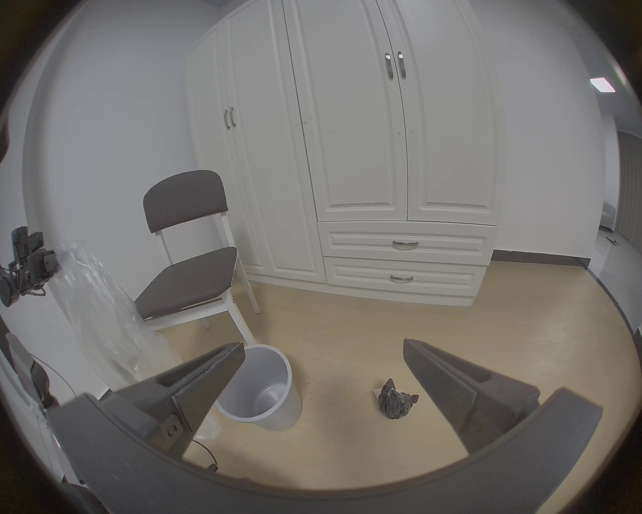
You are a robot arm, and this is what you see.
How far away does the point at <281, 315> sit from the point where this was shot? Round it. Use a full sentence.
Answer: The point at <281, 315> lies at roughly 92 centimetres from the camera.
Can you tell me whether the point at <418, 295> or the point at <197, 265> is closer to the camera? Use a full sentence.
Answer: Out of the point at <418, 295> and the point at <197, 265>, closest to the camera is the point at <197, 265>.
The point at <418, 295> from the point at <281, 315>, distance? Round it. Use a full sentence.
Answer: Measured in 3D, the distance from the point at <418, 295> to the point at <281, 315> is 73 centimetres.
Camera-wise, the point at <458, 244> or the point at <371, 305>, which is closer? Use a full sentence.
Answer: Looking at the point at <458, 244> and the point at <371, 305>, what sits nearer the lens is the point at <458, 244>.
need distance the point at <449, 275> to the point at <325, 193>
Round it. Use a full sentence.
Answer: The real-world distance between the point at <449, 275> and the point at <325, 193> is approximately 68 centimetres.
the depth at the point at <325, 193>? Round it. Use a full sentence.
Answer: The photo places the point at <325, 193> at a depth of 73 centimetres.
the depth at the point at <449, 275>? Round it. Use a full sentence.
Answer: The distance between the lens and the point at <449, 275> is 68 centimetres.
